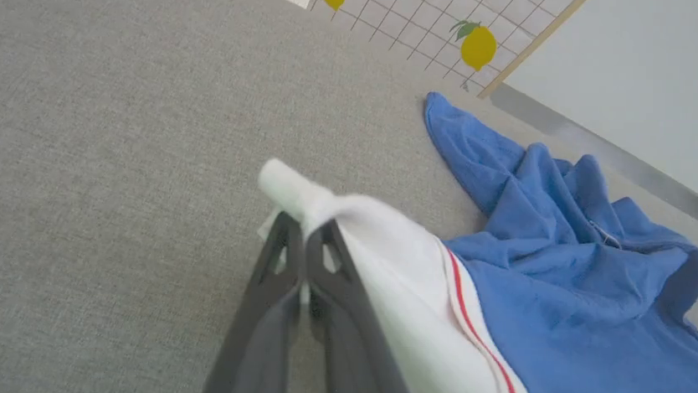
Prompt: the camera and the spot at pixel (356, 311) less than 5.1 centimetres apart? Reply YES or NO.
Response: NO.

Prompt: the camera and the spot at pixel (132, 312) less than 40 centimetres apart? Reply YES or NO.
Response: YES.

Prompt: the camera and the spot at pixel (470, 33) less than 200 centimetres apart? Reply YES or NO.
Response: YES.

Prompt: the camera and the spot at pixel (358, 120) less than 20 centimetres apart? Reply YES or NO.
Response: NO.

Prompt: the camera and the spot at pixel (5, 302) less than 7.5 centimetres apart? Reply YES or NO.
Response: NO.

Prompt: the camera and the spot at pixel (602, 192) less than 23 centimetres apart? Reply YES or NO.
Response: NO.

